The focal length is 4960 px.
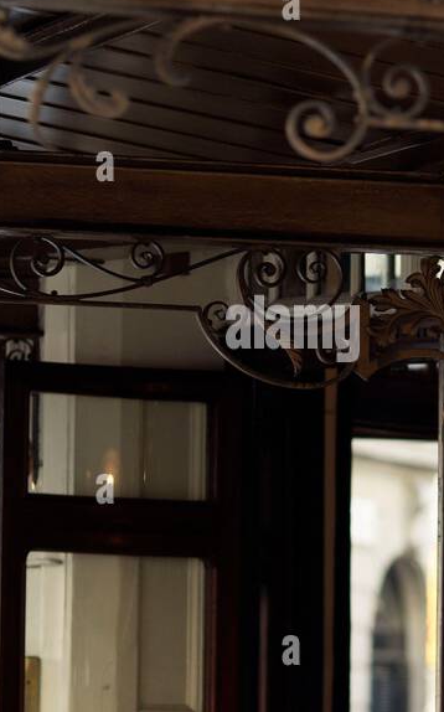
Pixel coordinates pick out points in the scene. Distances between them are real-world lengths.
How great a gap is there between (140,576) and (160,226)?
21.4ft

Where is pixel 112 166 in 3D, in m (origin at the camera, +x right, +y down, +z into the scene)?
(-0.30, -0.51, 13.49)

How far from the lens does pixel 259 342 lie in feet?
58.3

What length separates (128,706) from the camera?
20.1m

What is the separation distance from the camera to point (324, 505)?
21.1 m

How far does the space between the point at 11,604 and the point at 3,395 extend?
32.8 inches

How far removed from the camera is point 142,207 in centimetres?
1364

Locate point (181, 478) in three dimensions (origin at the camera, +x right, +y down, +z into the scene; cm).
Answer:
(-16, 49, 1999)

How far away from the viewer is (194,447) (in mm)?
19986

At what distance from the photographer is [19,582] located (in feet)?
61.0

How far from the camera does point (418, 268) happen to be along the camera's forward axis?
1484 centimetres

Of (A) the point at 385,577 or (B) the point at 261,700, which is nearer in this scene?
(B) the point at 261,700

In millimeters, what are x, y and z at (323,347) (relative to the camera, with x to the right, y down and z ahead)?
(307, -24, 15068)

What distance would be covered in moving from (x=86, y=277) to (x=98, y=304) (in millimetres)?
5440

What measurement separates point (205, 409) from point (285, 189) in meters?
6.14

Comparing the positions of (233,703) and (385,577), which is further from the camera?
(385,577)

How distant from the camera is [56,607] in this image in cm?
2030

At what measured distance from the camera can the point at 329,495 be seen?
2116 cm

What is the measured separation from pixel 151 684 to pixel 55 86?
6.35m

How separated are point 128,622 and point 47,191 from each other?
22.5ft
